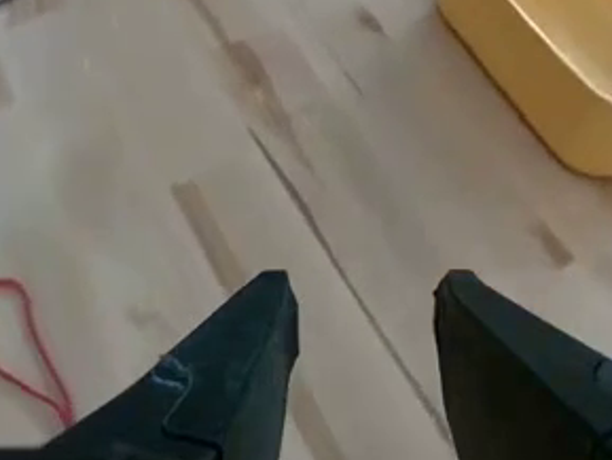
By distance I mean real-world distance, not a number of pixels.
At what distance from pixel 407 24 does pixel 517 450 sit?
297mm

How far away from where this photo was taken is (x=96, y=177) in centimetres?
30.0

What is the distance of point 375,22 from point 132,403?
308mm

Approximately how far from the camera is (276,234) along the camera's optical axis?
287 mm

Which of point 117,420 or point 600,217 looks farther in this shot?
point 600,217

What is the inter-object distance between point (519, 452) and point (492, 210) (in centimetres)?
22.5

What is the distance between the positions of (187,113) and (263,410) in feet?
0.839

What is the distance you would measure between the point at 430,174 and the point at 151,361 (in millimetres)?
140

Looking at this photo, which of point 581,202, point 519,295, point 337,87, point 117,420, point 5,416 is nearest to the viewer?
point 117,420

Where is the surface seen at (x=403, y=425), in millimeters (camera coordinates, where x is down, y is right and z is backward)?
(69, 35, -251)

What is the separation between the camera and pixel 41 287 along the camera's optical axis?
0.276m

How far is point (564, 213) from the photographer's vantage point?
293mm

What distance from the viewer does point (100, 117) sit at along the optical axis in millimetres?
315

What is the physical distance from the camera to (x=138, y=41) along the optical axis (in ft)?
1.110

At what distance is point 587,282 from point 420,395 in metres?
0.084

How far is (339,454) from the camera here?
0.246 m

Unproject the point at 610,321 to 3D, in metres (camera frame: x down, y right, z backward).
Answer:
(0.035, 0.119, -0.270)

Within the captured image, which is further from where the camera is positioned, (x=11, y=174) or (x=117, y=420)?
(x=11, y=174)

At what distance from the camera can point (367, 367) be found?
26.1cm

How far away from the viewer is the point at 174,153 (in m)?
0.306

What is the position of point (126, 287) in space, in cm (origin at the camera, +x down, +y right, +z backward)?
(2.2, -7.1, -27.6)

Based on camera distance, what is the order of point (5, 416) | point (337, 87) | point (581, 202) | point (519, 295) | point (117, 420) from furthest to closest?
point (337, 87) > point (581, 202) > point (519, 295) > point (5, 416) > point (117, 420)

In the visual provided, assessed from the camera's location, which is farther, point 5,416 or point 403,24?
point 403,24
